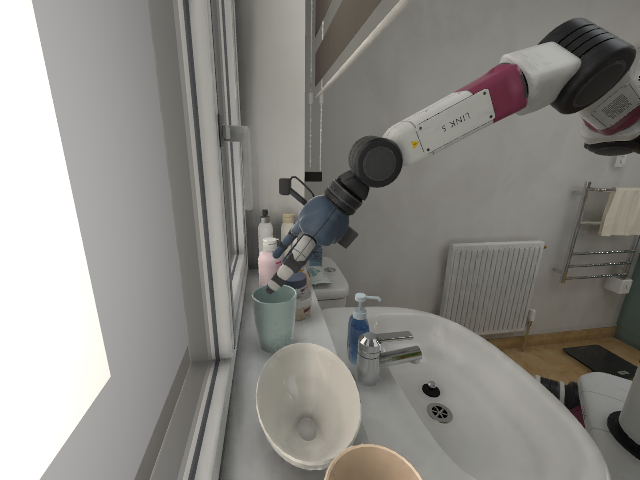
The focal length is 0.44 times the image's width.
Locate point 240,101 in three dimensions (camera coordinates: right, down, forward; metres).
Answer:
(-0.206, -0.360, 0.767)

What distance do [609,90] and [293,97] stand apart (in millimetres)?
629

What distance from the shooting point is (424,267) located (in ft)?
5.633

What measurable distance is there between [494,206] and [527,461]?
143.4 cm

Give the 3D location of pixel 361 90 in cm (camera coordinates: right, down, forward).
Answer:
(19.5, -70.3, 138.9)

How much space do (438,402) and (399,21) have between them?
151.7cm

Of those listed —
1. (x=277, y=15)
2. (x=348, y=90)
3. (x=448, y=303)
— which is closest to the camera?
(x=277, y=15)

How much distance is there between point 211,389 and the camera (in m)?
0.384

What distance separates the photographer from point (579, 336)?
209.2 centimetres

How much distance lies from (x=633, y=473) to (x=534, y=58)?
0.916 metres

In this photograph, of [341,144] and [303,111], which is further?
[341,144]

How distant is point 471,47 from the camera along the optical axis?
56.12 inches

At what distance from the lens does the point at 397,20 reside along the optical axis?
133.5 centimetres

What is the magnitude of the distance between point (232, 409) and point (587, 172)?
2248 millimetres

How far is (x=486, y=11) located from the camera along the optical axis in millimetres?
1393

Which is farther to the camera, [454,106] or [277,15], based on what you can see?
[277,15]

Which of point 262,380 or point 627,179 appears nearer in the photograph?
point 262,380

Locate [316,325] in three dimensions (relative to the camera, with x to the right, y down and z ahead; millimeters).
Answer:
(-7, 175, 606)

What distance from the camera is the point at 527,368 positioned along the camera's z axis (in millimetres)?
1812

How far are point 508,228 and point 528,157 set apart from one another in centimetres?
40.7

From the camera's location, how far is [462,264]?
5.491 ft

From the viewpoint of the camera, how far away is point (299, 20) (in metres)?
0.741

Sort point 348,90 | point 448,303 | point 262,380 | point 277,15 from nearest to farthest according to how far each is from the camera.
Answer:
point 262,380 < point 277,15 < point 348,90 < point 448,303
